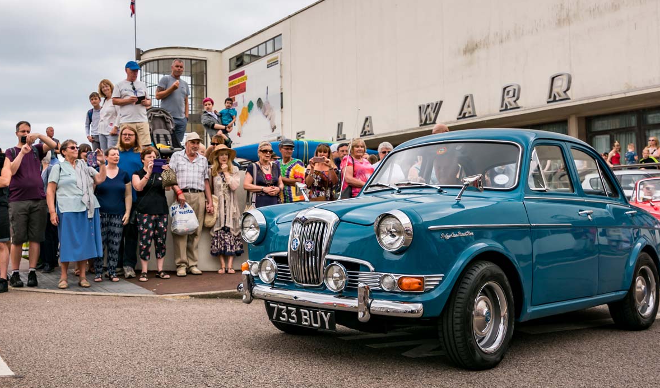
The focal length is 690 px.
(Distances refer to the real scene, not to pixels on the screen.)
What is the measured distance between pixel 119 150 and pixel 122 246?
142cm

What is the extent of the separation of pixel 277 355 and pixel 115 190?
5.36 m

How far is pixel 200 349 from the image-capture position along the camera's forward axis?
18.3 feet

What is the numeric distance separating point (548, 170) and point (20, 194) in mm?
6771

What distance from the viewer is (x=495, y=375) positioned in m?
4.65

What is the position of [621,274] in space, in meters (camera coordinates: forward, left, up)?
(6.05, -2.61, -0.72)

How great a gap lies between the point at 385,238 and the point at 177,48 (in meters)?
53.8

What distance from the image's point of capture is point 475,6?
2639 cm

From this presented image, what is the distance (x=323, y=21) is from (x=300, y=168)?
27461mm

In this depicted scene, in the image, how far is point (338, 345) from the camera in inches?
225

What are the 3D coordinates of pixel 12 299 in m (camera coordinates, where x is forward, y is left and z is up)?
(8.46, 3.78, -1.25)

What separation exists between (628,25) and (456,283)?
1937cm

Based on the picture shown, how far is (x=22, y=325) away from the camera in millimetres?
6683

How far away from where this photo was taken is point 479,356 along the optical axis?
184 inches

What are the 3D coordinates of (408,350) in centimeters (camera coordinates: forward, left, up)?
(551, -63, -125)

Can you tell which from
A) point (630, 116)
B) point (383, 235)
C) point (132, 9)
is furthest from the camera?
point (132, 9)

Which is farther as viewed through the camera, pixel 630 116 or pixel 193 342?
pixel 630 116

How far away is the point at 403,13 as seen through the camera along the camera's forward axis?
3020 cm

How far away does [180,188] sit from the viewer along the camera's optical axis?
10.3m

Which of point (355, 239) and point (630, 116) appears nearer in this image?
point (355, 239)

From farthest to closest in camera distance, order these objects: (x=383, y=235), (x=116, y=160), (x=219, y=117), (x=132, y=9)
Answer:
1. (x=132, y=9)
2. (x=219, y=117)
3. (x=116, y=160)
4. (x=383, y=235)

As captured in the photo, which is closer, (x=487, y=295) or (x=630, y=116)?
(x=487, y=295)

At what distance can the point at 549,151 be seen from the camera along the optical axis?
5.83 metres
